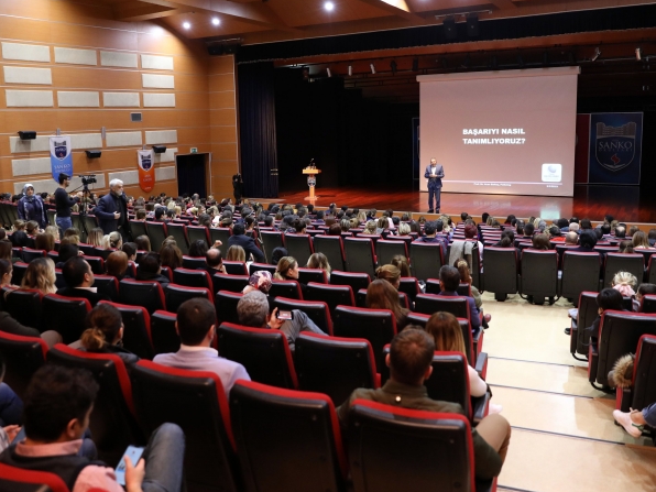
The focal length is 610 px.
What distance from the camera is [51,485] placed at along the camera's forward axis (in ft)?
4.98

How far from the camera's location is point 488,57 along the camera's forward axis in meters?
17.0

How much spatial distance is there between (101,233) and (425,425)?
237 inches

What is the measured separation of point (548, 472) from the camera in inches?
129

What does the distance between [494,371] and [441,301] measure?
84cm

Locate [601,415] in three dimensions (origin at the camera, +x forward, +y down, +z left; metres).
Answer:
(4.04, 1.10, -1.77)

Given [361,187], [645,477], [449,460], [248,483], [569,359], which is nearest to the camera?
[449,460]

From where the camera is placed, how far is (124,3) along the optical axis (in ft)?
50.2

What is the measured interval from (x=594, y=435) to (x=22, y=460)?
3.25m

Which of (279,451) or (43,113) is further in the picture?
(43,113)

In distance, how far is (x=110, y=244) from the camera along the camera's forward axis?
702cm

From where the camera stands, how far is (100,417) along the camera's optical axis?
2.66m

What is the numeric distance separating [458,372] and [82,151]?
47.0 ft

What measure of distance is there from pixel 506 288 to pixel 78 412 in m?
6.37

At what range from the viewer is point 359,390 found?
2.42 meters

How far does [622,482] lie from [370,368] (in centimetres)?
145

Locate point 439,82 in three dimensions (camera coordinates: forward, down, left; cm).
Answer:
(1792, -474, -322)

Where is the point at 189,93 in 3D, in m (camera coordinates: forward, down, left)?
(18.15, -4.56, 4.12)

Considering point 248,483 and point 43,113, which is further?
point 43,113

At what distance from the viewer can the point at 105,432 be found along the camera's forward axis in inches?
106

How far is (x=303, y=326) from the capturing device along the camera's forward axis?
3.75 metres

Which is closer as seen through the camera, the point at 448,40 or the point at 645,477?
the point at 645,477

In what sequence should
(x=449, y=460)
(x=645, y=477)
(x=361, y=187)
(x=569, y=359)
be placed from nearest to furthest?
(x=449, y=460)
(x=645, y=477)
(x=569, y=359)
(x=361, y=187)
